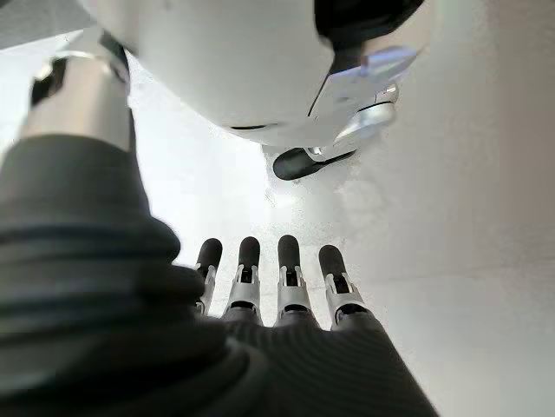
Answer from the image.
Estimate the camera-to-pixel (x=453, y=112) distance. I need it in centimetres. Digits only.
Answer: 30.2
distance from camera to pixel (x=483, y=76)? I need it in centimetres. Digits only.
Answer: 29.9
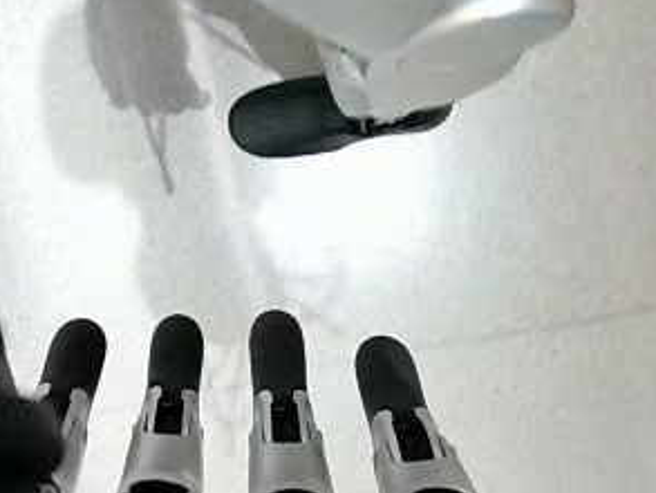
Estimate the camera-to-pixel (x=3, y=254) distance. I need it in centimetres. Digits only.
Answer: 60.3
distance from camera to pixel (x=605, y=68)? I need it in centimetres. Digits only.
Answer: 63.5
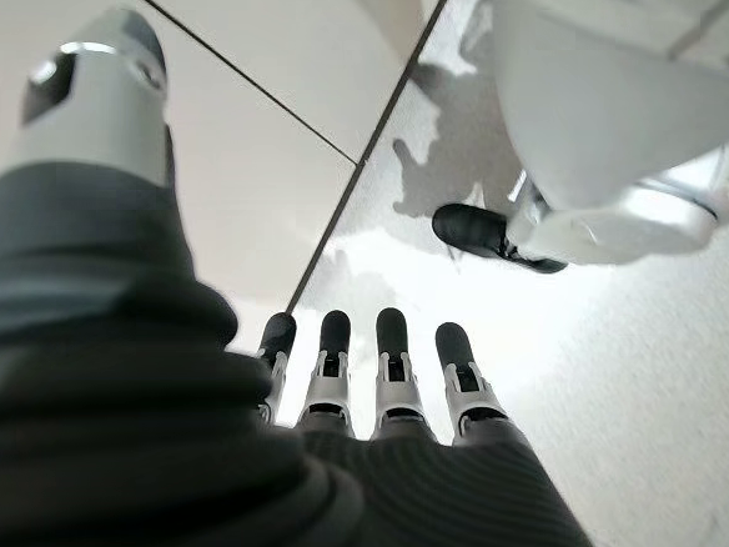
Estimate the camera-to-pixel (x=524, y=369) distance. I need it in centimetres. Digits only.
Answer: 56.7
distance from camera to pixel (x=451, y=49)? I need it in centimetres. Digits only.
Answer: 55.4
